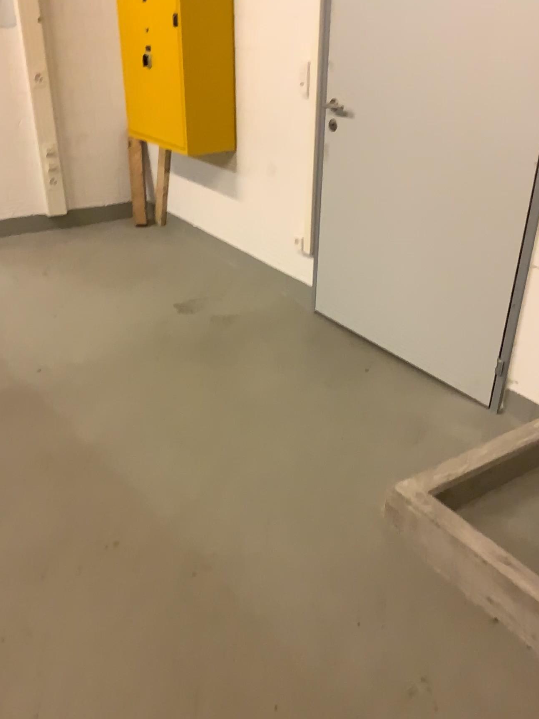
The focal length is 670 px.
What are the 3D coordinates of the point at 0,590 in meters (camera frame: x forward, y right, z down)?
(1.83, -0.74, 0.64)

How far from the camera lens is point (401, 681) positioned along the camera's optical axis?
5.23 feet

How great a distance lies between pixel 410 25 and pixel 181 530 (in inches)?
77.3

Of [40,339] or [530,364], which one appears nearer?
[530,364]

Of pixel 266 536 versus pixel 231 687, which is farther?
pixel 266 536

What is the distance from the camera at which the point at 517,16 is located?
208cm

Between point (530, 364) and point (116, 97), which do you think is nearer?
point (530, 364)

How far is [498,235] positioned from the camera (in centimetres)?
238

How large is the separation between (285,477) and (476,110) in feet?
4.68

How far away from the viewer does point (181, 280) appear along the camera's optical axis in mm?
3898

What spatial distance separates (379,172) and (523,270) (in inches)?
30.6

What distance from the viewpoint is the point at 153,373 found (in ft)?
9.59

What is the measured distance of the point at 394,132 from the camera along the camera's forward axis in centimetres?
266

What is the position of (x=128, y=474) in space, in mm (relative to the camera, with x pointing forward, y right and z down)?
(2296, -486, 396)

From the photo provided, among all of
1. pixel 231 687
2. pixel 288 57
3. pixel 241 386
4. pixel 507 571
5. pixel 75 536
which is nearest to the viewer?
pixel 231 687

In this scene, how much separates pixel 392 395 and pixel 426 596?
1075 millimetres

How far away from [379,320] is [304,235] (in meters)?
0.64

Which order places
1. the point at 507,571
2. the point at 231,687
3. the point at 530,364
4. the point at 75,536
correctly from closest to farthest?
the point at 231,687 < the point at 507,571 < the point at 75,536 < the point at 530,364

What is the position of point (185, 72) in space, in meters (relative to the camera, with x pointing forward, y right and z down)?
(3.46, -0.44, -1.49)

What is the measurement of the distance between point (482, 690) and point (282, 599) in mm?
537

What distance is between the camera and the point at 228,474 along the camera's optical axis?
7.52 ft

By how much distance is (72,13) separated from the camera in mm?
4198

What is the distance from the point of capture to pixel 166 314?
137 inches
